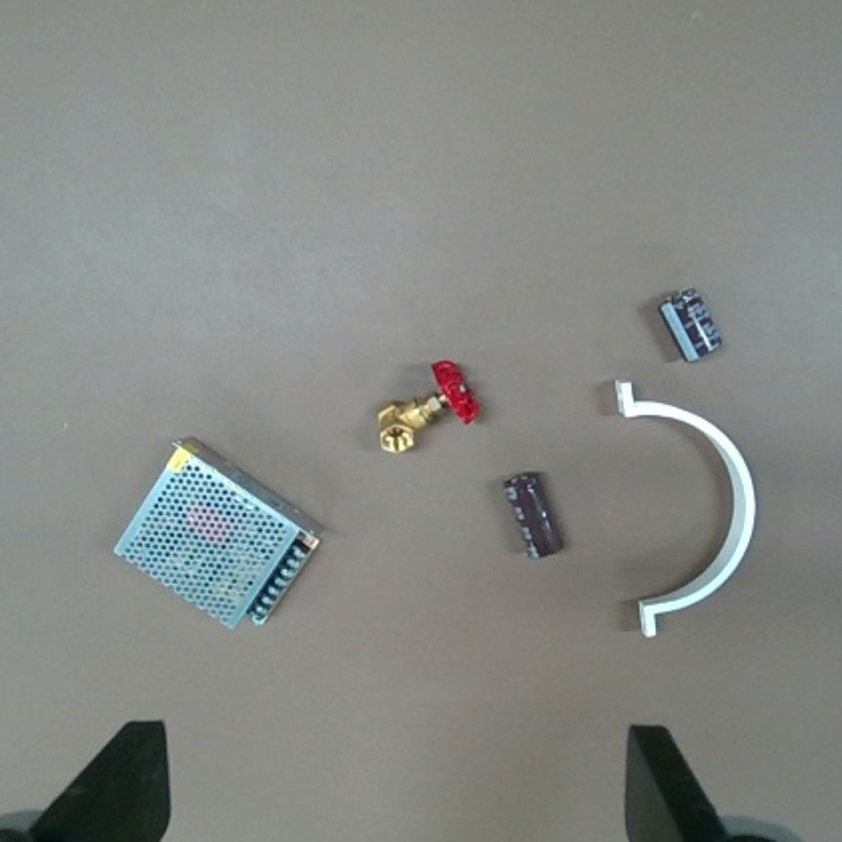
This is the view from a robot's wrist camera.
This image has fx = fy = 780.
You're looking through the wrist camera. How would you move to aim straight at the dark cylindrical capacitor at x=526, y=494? right by 71 mm / up by 9 mm
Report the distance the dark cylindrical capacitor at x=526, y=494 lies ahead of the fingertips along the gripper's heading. approximately 427 mm
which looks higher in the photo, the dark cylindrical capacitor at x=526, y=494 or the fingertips the dark cylindrical capacitor at x=526, y=494
